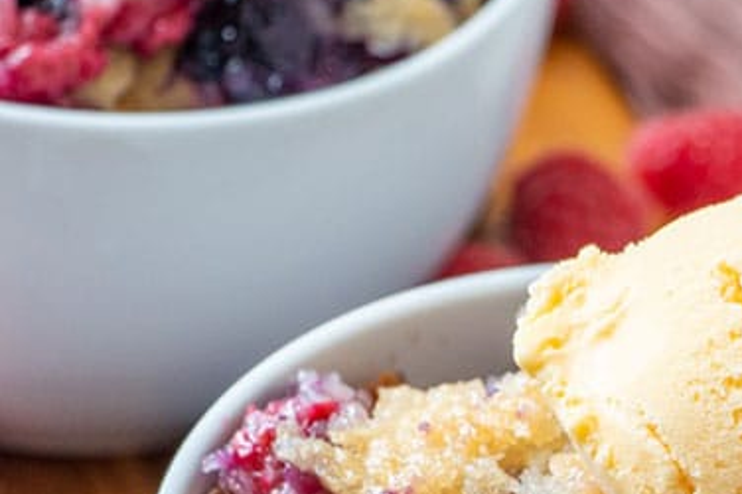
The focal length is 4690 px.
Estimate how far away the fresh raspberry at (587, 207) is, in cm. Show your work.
Opposite edges: (504, 215), (653, 215)
Real size ≈ 2.1 cm
Size in pixels = 653 - 504 = 149 px
Depth = focal length * real size / size in pixels = 4690 * 2.1 / 149 = 66.1 cm
